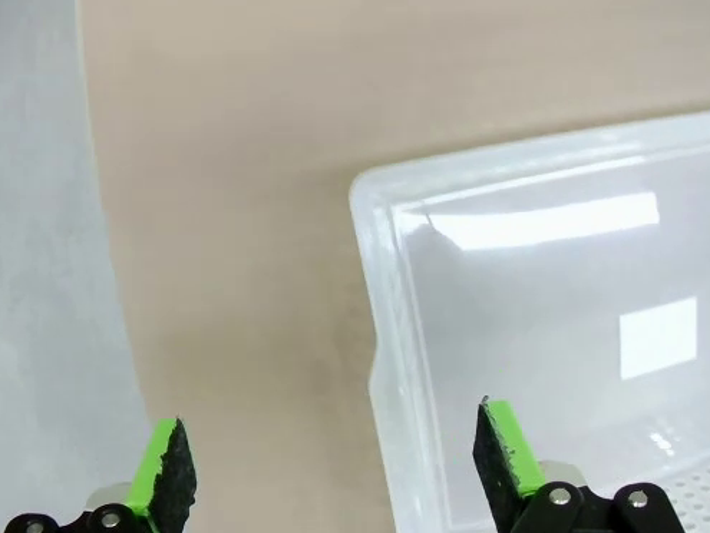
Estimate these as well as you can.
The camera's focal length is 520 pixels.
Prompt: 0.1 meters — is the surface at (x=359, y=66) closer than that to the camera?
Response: no

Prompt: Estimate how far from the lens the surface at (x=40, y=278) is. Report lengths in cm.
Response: 112.6

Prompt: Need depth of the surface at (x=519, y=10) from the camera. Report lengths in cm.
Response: 22.0

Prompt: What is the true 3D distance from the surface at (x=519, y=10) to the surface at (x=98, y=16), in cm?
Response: 21.3

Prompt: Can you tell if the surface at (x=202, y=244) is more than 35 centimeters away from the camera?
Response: no

